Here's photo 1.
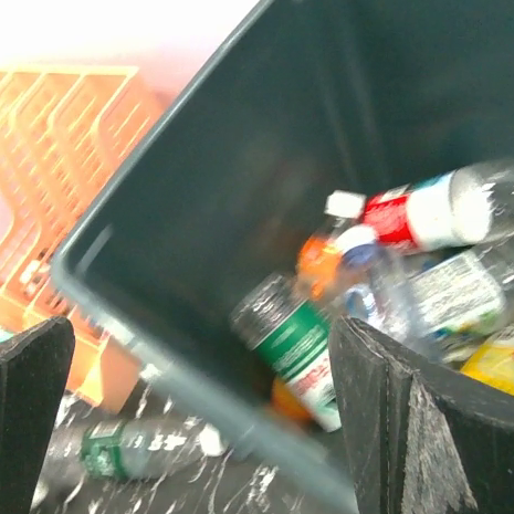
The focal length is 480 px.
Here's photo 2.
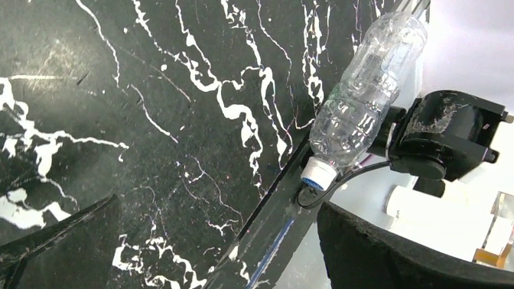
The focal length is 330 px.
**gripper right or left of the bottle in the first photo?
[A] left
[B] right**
[A]

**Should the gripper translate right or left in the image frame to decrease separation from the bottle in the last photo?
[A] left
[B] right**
[B]

